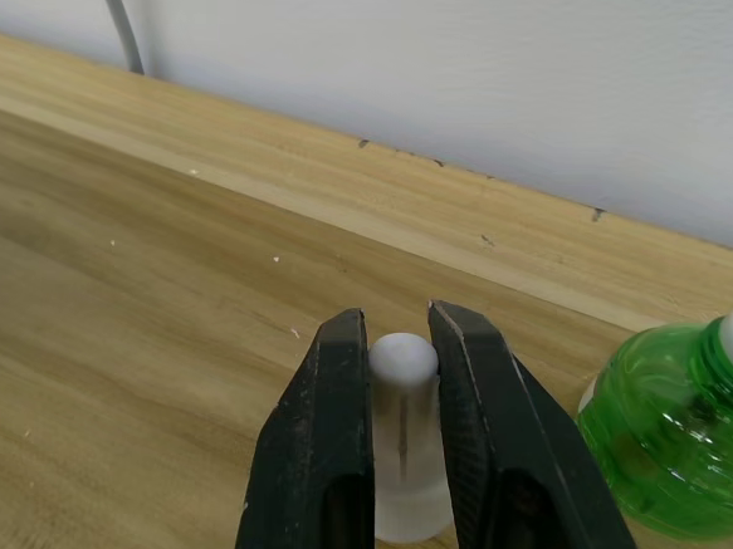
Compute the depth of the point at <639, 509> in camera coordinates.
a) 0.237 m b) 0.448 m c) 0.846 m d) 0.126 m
d
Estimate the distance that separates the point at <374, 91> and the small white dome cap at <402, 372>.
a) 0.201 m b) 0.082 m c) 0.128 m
a
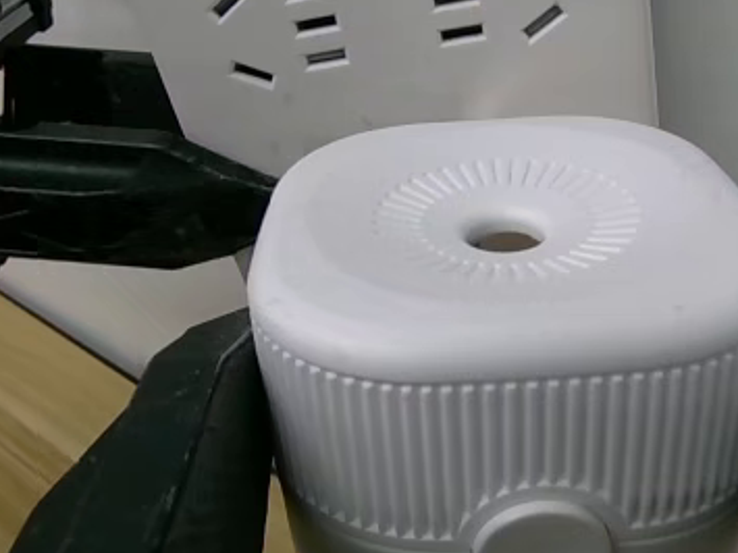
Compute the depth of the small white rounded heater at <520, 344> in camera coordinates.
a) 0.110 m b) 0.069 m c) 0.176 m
b
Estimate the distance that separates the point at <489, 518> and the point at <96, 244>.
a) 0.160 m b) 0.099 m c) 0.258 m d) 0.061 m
b
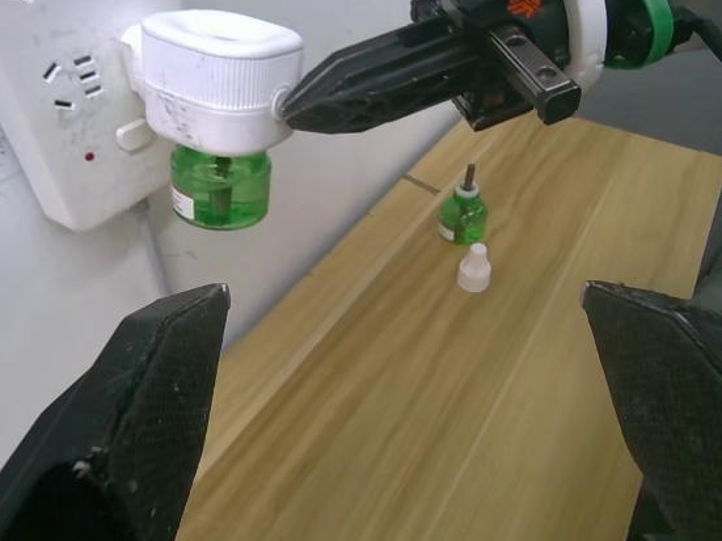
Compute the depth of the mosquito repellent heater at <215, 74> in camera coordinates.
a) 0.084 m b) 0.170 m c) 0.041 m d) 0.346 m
b
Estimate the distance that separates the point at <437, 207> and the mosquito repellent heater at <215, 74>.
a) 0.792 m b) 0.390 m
b
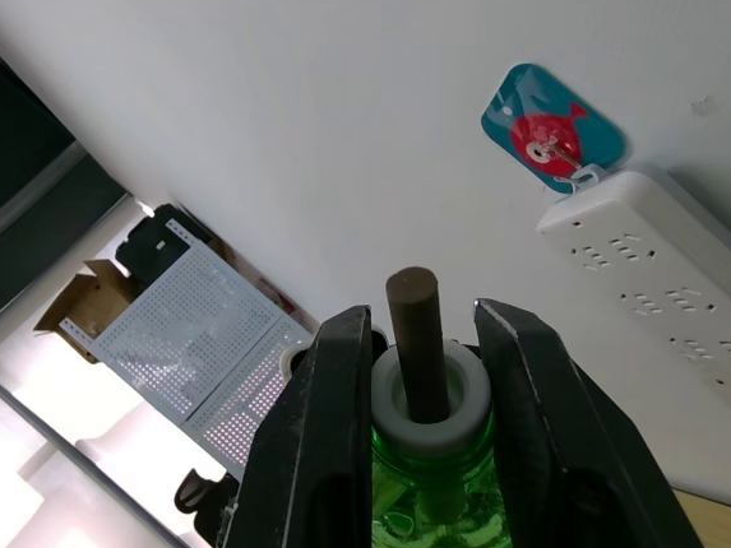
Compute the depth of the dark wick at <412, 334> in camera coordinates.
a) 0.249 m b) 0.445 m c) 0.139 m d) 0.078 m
d
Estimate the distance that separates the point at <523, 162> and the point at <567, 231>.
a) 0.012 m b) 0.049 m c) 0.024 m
b
